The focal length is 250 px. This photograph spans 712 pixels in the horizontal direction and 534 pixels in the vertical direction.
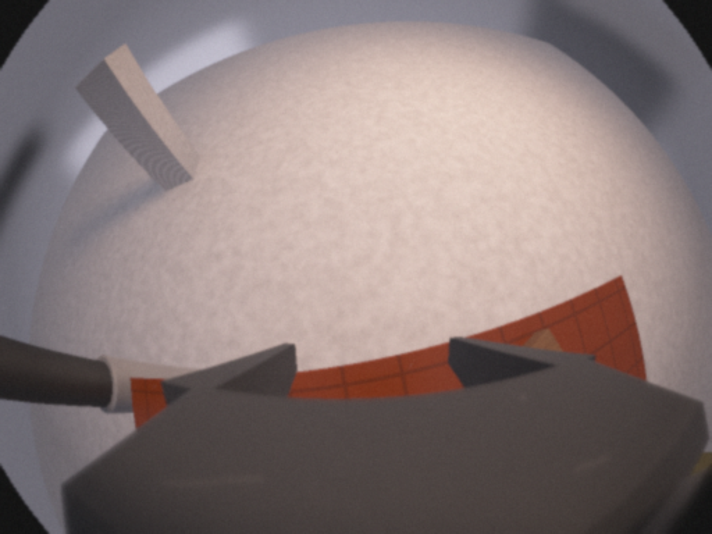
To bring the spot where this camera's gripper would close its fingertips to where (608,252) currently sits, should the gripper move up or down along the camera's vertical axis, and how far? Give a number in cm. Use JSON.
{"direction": "up", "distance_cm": 13.4}

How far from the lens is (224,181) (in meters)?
1.355

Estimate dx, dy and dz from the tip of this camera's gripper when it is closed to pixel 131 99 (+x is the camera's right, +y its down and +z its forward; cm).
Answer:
(-119.2, -93.2, 60.1)

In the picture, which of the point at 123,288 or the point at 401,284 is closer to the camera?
the point at 401,284

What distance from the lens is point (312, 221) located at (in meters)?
1.163

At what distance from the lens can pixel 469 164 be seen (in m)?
1.224

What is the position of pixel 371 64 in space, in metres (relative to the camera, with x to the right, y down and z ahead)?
(0.148, -1.872, 1.812)

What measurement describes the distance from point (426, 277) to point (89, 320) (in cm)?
229.3

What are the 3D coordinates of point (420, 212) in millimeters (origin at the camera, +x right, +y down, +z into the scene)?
(300, -255, 1129)

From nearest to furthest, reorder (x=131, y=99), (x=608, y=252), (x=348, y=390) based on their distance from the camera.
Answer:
(x=348, y=390), (x=131, y=99), (x=608, y=252)

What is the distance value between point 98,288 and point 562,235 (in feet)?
10.002

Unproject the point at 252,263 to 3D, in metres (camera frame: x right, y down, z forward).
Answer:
(-0.482, -0.016, 1.110)

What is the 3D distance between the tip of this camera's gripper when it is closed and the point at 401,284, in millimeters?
890

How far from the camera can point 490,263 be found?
1.001m

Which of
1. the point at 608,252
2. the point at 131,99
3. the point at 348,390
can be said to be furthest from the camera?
the point at 608,252

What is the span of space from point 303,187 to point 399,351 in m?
0.922

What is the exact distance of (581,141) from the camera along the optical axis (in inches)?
50.86

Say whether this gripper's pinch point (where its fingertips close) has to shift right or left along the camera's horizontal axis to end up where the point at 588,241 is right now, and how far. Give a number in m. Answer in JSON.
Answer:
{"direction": "right", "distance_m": 1.290}

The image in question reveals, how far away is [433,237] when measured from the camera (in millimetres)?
1074

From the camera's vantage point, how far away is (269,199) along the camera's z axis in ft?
4.093

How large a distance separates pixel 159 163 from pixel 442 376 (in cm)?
183.6

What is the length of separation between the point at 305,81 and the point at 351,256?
5.856ft

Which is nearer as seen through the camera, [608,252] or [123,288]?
[608,252]

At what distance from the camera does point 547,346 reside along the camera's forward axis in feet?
0.598

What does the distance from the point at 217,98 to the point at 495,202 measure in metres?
2.676

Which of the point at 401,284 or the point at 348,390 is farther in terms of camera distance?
the point at 401,284

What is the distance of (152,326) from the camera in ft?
3.392
